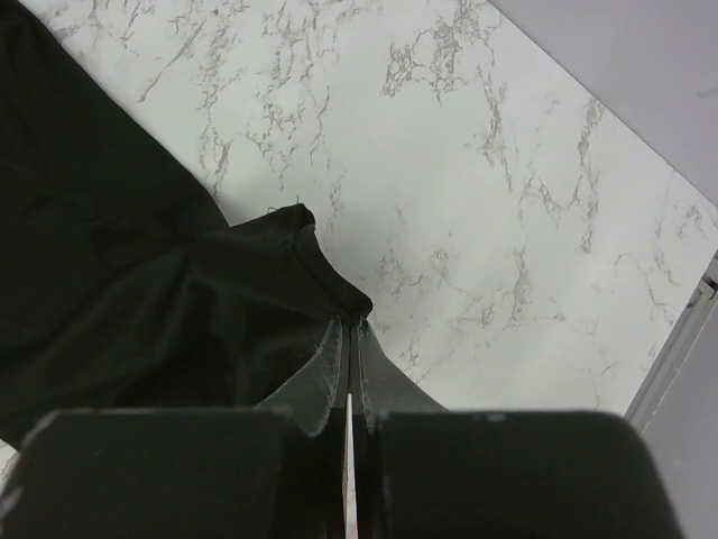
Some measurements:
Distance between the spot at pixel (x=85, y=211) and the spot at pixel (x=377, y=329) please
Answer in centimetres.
It's about 24.5 centimetres.
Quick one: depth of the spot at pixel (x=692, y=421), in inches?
17.3 inches.
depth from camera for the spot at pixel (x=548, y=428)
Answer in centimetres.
It's 3.3 centimetres away.
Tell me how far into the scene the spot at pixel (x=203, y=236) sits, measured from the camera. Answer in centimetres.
Roughly 31.7 centimetres.
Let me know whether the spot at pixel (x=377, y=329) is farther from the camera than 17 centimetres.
Yes
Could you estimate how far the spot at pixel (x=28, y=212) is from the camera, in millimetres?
The spot at pixel (x=28, y=212) sits about 319 millimetres away.
